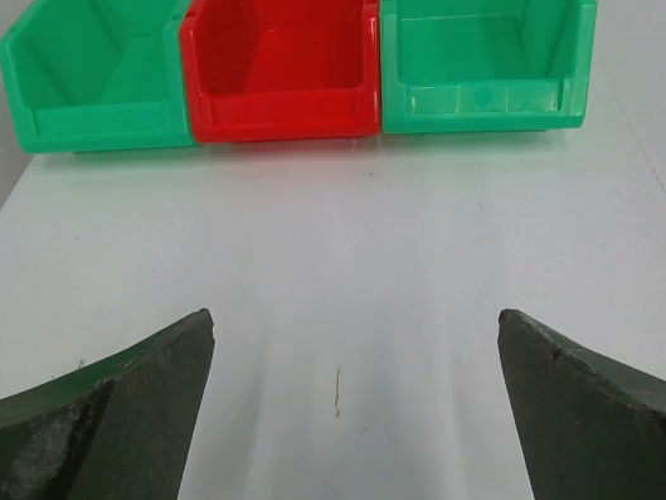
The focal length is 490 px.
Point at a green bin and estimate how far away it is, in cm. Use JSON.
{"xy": [486, 39], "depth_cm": 39.3}
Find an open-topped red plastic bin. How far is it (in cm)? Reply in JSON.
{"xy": [280, 35], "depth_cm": 41.0}
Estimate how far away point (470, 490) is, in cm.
20.4
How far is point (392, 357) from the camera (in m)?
0.242
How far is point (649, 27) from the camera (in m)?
0.387
